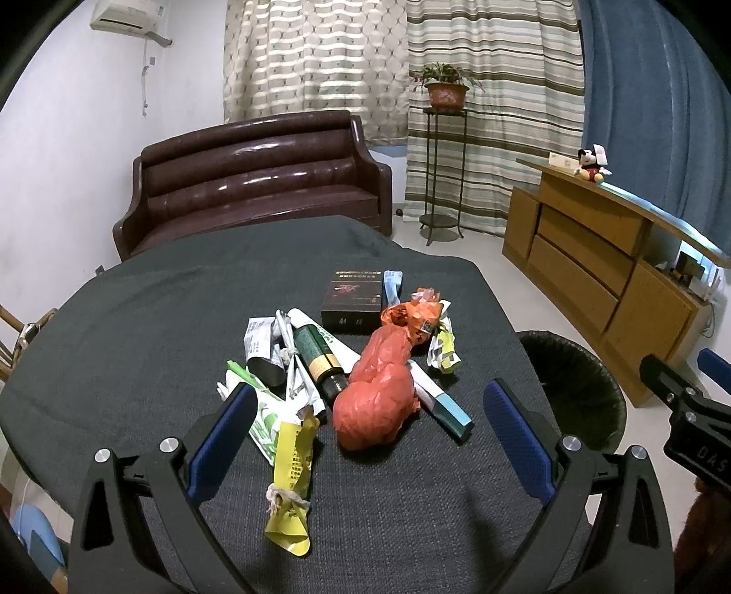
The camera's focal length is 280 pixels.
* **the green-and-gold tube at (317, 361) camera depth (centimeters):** 20.6
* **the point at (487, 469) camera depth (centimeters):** 14.6
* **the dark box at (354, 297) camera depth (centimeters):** 27.3
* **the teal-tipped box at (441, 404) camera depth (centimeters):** 17.8
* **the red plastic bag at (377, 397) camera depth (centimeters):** 16.2
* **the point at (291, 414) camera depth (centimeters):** 16.8
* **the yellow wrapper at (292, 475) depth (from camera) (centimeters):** 14.1
